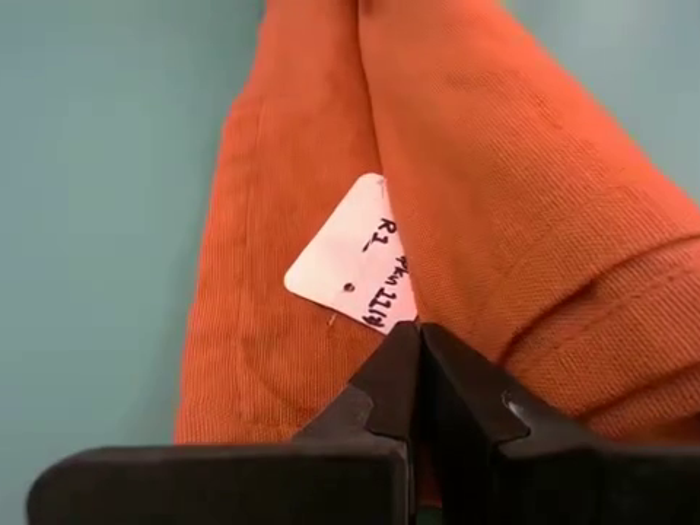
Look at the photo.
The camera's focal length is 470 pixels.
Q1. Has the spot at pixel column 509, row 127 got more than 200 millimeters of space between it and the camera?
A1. No.

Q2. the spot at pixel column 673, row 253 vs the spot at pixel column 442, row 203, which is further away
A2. The spot at pixel column 442, row 203.

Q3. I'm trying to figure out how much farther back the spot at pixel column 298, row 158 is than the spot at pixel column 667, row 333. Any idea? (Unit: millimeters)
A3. Approximately 72 millimeters.

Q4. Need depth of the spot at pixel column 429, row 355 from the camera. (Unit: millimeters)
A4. Approximately 91 millimeters.

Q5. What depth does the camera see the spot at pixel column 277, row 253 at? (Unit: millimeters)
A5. Approximately 144 millimeters.

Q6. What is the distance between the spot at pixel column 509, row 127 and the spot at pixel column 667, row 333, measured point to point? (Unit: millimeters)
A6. Approximately 61 millimeters.

